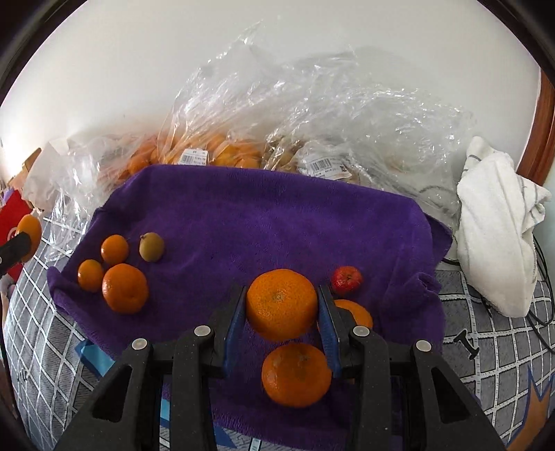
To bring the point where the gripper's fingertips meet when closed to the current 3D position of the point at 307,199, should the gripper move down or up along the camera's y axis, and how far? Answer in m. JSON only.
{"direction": "up", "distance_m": 0.073}

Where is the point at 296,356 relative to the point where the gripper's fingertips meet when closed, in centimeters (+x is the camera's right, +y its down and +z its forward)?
(0.7, 2.9, -2.5)

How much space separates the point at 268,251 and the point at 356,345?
0.123 meters

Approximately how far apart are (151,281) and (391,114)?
31.5 centimetres

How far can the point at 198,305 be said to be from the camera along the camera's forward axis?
5.99 inches

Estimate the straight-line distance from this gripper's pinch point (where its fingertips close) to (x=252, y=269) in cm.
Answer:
5.1

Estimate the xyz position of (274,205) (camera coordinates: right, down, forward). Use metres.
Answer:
(-0.007, -0.031, 0.217)

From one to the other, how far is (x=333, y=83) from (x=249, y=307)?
0.904 ft

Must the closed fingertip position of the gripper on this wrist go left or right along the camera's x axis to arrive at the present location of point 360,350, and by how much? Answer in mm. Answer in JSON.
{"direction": "right", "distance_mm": 29}

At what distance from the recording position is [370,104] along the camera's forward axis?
0.668 feet

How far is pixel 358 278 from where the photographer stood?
0.478ft

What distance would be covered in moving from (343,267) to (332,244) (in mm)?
39

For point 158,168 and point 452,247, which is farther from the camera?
point 158,168

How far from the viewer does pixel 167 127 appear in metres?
0.277

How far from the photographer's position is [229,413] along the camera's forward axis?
98mm

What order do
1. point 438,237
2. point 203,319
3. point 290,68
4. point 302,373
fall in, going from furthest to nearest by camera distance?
point 290,68
point 438,237
point 203,319
point 302,373

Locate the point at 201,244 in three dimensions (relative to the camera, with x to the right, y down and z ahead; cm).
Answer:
(-7.5, 0.7, 19.1)

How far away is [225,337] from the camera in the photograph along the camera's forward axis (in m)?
0.073

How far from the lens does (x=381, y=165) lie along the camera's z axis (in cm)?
22.2

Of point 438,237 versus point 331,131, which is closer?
point 438,237

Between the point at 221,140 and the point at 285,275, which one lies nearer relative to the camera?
the point at 285,275

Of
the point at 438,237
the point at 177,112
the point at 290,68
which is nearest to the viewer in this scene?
the point at 438,237

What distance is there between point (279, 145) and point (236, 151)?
0.056 metres

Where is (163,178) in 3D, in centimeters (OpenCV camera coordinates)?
(-14.7, -7.3, 23.2)

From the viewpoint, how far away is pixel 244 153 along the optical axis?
259 mm

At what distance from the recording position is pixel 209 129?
27.1 centimetres
